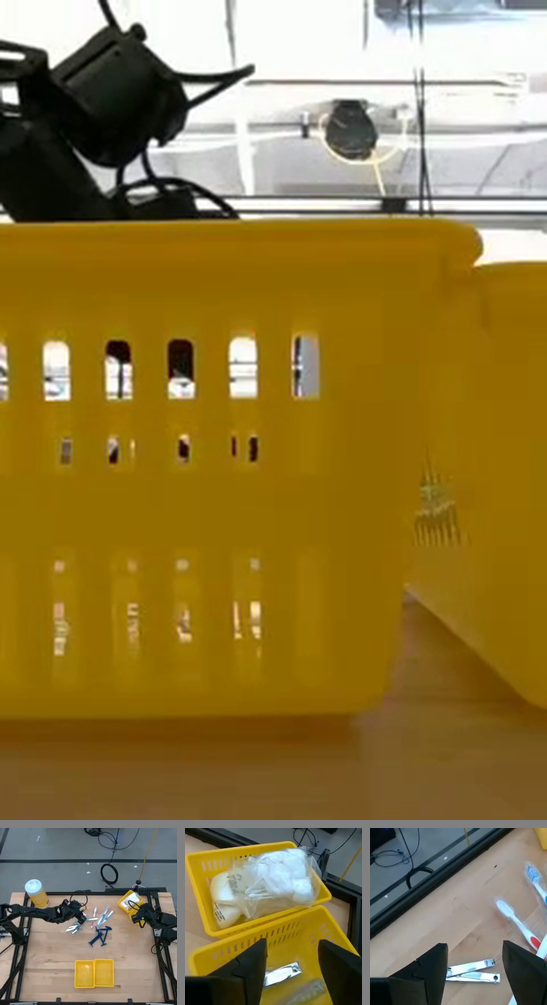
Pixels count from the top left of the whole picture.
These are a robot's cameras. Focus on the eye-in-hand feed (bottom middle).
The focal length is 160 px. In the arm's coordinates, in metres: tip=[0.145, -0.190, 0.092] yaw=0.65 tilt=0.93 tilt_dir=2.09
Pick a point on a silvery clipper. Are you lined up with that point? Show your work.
Silvery clipper: pixel (283, 974)
Going straight down, the gripper lands at: (272, 972)
Gap right in the image ≈ 0.012 m
Gap up in the image ≈ -0.001 m
Image right, in the arm's axes = (cos(yaw), sin(yaw)) = (cos(0.65), sin(0.65)) = (0.796, 0.605)
Image up, in the arm's axes = (-sin(yaw), cos(yaw)) = (-0.605, 0.796)
Move = gap right × image right + gap up × image up = 0.012 × (0.796, 0.605) + (-0.001) × (-0.605, 0.796) = (0.010, 0.006) m
Goal = tip + move = (0.145, -0.190) + (0.010, 0.006) = (0.155, -0.184) m
Length of the move = √(0.010² + 0.006²) = 0.012 m
Lined up (within 0.02 m)? 0.012 < 0.02, so yes
